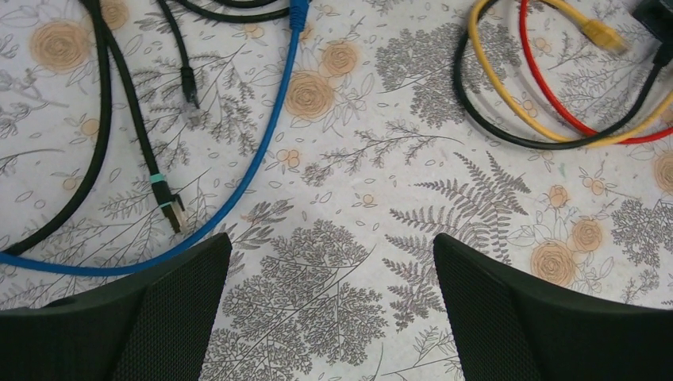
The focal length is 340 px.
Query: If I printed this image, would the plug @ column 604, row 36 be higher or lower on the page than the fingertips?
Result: higher
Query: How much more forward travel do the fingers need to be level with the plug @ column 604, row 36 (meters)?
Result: about 0.217 meters
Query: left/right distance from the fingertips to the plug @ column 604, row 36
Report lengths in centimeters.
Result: 23.7 centimeters to the right
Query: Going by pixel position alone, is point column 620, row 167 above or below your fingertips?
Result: above
